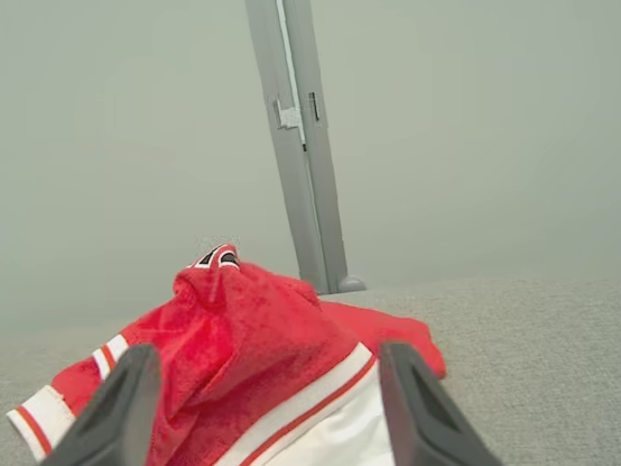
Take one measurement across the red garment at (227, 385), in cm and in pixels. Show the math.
Physical size ≈ 9.5 cm
Edges: (170, 300), (273, 454)
Size in pixels = √((273 − 170)² + (454 − 300)²) = 185 px
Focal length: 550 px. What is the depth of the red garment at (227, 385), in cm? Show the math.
Distance = focal length × physical size / size in pixels = 550 × 9.5 / 185 = 28.2 cm
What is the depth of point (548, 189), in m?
0.71
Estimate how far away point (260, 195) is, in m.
0.78
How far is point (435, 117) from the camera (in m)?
0.69
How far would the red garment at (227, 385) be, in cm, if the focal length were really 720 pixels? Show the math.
Distance = focal length × physical size / size in pixels = 720 × 9.5 / 185 = 37.0 cm
